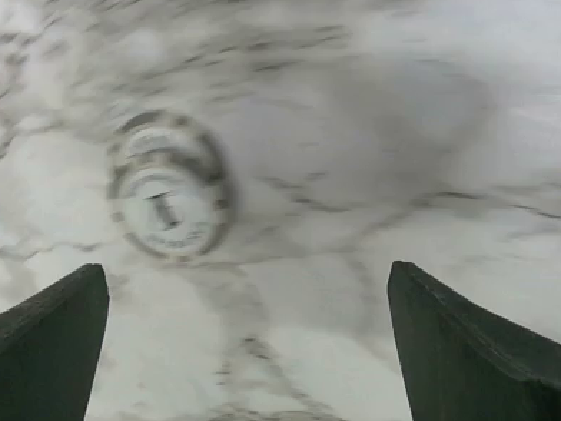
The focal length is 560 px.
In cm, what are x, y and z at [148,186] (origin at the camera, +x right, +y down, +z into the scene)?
(-4.5, -0.8, 19.1)

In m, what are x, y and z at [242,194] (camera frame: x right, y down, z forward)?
(-0.012, -0.005, 0.184)

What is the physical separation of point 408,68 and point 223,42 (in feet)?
0.172

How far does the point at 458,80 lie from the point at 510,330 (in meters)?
0.079

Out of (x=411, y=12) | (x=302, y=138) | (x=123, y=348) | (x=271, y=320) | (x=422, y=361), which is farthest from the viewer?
(x=123, y=348)

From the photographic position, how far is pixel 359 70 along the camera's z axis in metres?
0.155

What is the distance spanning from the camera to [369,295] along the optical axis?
19.2 cm

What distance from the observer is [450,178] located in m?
0.165

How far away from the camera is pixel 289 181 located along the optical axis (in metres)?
0.177

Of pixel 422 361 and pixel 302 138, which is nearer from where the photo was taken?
pixel 422 361

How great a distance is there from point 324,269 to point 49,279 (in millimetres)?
113

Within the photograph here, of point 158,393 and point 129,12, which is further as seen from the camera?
point 158,393

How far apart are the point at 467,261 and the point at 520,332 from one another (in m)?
0.084

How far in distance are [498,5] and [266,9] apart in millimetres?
60

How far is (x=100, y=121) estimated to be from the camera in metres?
0.182

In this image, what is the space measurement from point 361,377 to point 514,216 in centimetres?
8.5

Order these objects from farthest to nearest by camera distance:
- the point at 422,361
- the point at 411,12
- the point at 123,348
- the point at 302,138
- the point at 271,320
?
the point at 123,348, the point at 271,320, the point at 302,138, the point at 411,12, the point at 422,361

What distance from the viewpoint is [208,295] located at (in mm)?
209

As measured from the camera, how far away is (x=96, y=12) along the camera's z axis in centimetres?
16.4

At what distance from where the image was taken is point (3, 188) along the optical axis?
20.6 centimetres

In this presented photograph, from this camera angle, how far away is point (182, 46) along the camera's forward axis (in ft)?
0.536

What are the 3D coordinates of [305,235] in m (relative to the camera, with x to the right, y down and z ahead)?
(0.008, 0.008, 0.186)

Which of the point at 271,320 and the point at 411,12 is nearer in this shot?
the point at 411,12
